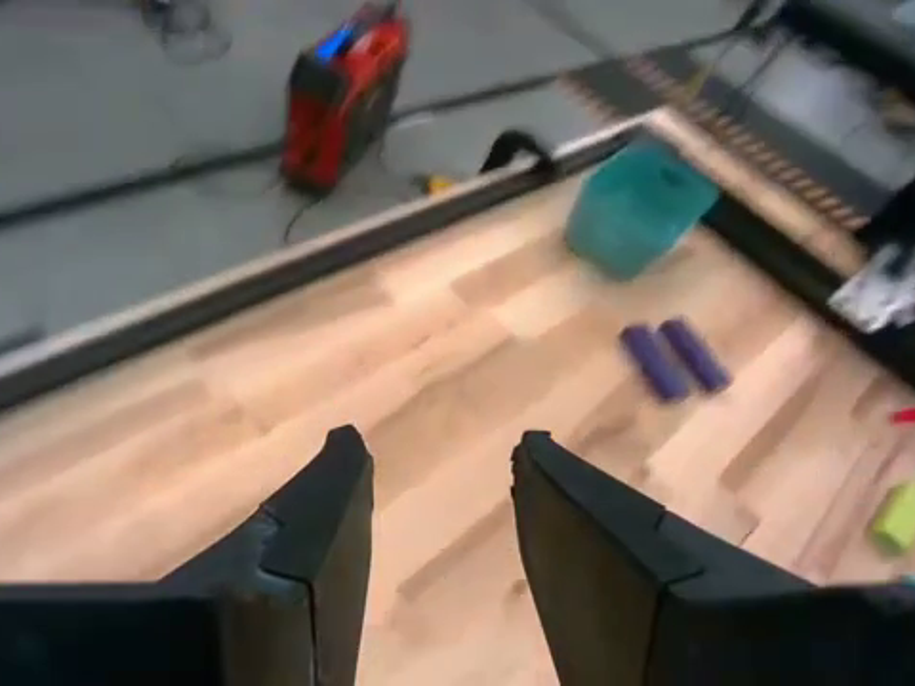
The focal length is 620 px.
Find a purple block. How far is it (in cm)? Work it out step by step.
Pixel: (664, 378)
Edges: (631, 327), (679, 400)
Size in the image = sqrt((679 - 631)**2 + (400 - 327)**2) = 87 px
Physical size ~ 7.6 cm
Depth = focal length * physical size / size in the image = 620 * 7.6 / 87 = 54.2 cm
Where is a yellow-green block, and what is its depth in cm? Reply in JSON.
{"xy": [906, 507], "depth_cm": 49.3}
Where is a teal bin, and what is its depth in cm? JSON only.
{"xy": [647, 197], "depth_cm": 68.4}
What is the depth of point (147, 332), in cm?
43.9
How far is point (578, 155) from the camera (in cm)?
70.6
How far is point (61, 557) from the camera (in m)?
0.347
